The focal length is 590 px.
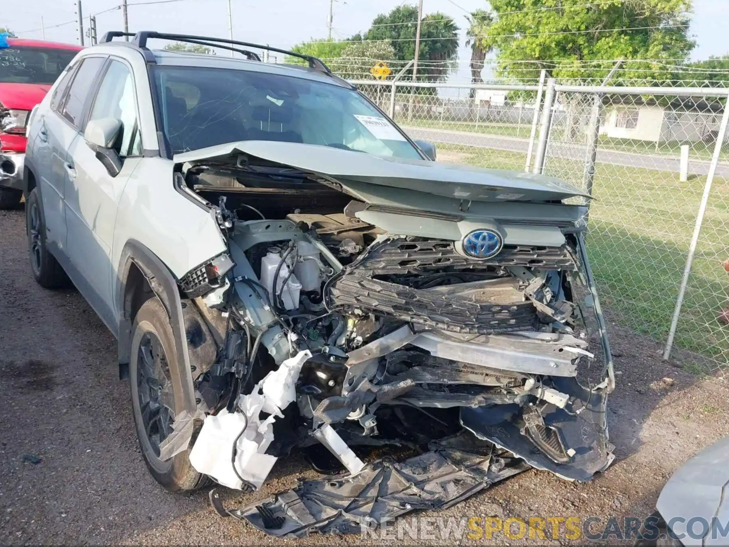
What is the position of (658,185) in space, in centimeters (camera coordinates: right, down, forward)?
(362, -108, 721)

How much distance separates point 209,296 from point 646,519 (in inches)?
73.5

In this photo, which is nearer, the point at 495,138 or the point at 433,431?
the point at 433,431

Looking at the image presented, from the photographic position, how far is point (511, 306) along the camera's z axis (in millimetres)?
2720

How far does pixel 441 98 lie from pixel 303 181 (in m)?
6.89

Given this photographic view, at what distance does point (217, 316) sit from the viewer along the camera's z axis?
246cm

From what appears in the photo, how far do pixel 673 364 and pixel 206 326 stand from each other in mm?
4044

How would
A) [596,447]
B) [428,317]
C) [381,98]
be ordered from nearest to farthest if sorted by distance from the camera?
[428,317] → [596,447] → [381,98]

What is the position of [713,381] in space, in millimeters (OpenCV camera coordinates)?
(2759, 855, 4636)

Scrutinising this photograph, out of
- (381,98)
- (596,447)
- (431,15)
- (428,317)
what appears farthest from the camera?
(431,15)

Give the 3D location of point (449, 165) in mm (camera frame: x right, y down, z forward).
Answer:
(464, -588, 3202)

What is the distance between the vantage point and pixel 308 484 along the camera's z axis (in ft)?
9.06

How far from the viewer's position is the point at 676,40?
1238 inches

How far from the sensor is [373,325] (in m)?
2.56

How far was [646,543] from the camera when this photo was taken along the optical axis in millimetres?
2066

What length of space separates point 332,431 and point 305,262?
758 millimetres

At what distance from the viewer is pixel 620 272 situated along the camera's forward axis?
6.87m

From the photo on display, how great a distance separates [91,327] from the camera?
15.0 ft

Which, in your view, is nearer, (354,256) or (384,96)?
(354,256)

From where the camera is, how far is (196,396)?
92.0 inches

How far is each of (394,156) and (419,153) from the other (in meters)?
0.38

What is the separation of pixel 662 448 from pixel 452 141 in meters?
9.61
